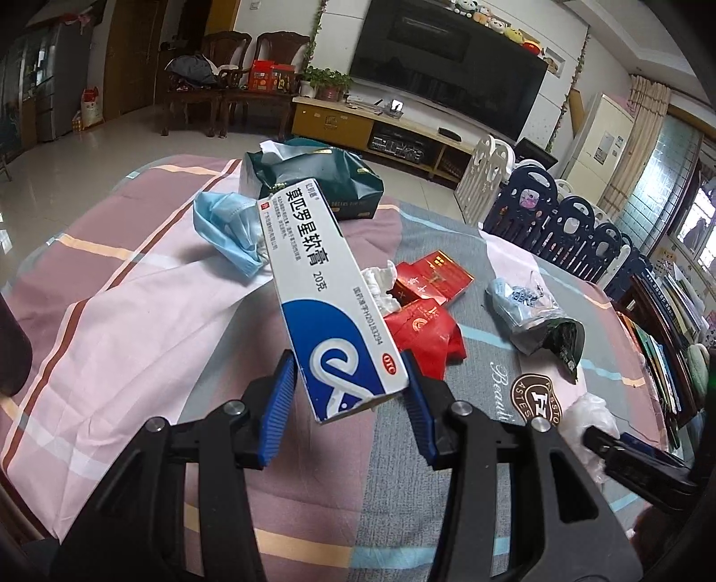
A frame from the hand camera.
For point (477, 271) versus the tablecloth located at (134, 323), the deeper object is point (477, 271).
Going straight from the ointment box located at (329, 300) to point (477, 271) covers 0.289 m.
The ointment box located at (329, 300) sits 0.117 m from the camera.
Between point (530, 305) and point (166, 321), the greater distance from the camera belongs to point (530, 305).
